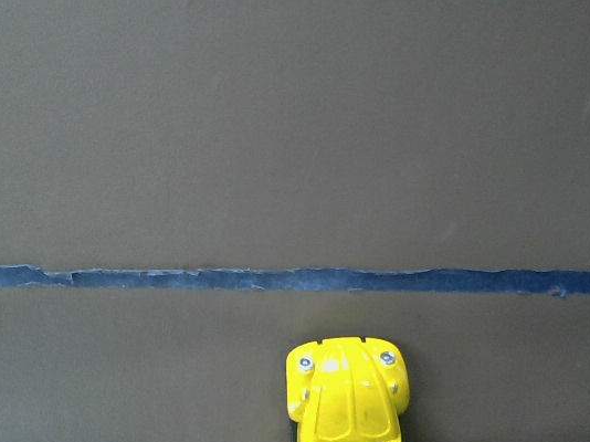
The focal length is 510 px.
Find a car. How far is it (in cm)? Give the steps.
Position in the image: (346, 382)
Edges: (288, 415), (399, 415)
Size in pixels = 399 − 288 = 111 px
Physical size ≈ 4.2 cm
Distance from the camera = focal length × physical size ÷ size in pixels = 510 × 4.2 ÷ 111 = 19.3 cm
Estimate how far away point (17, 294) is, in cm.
20.8
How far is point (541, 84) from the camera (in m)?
0.192
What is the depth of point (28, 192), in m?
0.201
